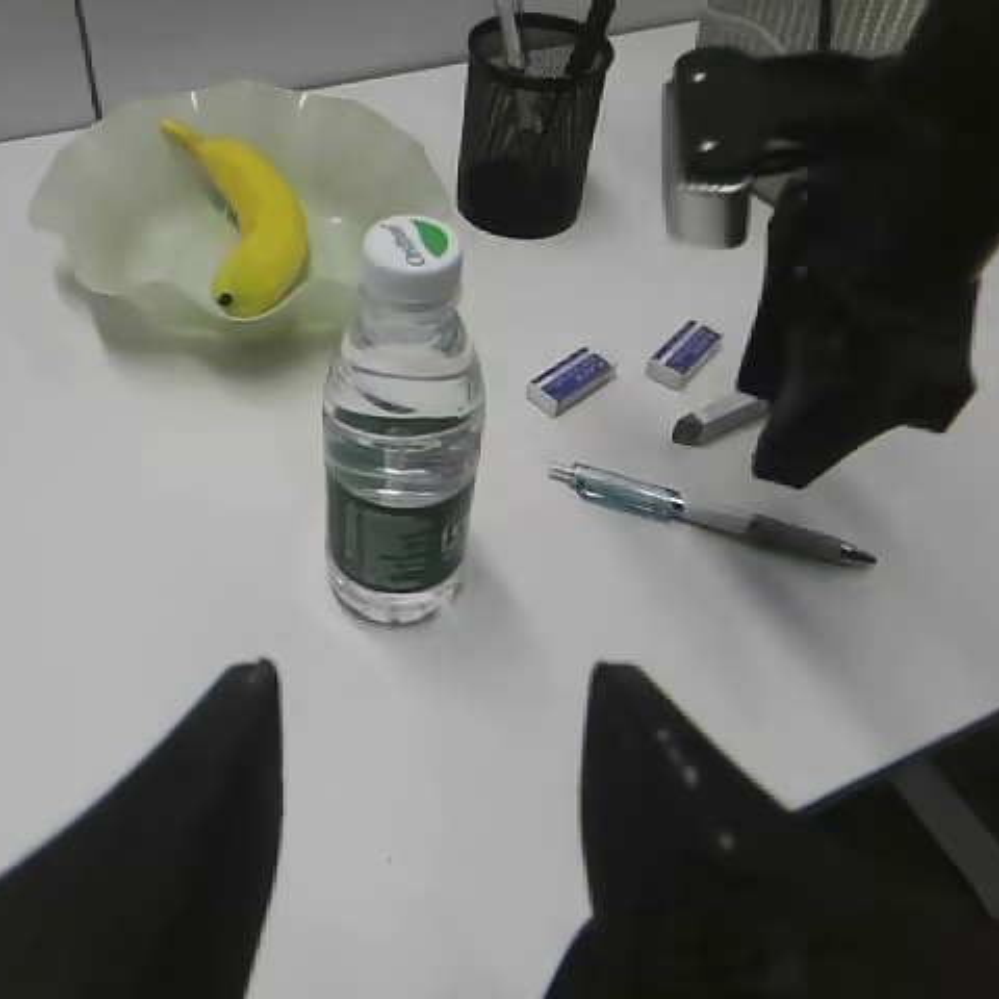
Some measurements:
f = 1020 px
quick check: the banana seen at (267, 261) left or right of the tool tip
Left.
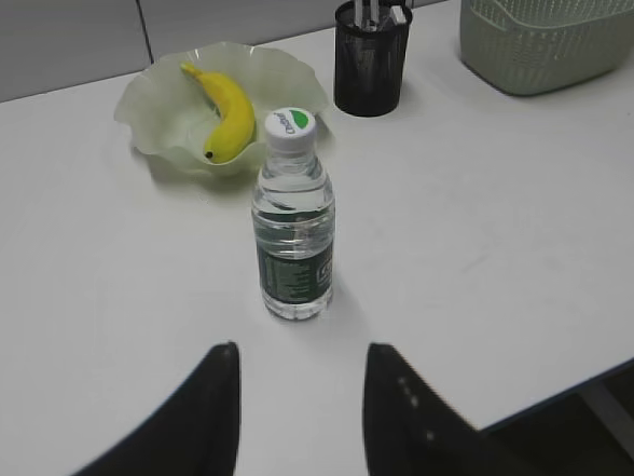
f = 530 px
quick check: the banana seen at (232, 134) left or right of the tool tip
Left.
